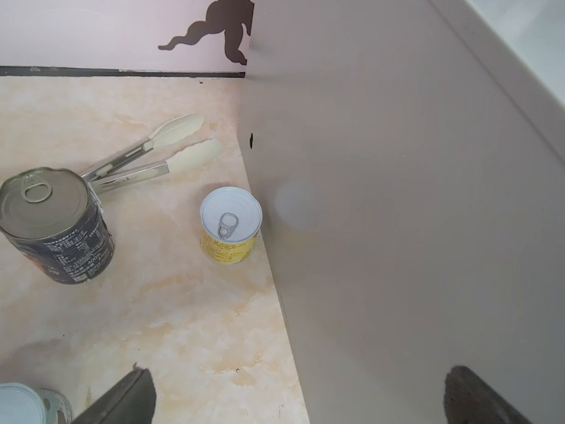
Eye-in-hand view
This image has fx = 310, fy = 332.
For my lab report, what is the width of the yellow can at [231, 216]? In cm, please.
6.8 centimeters, roughly.
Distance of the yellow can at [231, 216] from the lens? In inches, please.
I'd estimate 14.8 inches.
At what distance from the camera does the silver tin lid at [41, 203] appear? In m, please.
Somewhere near 0.280 meters.
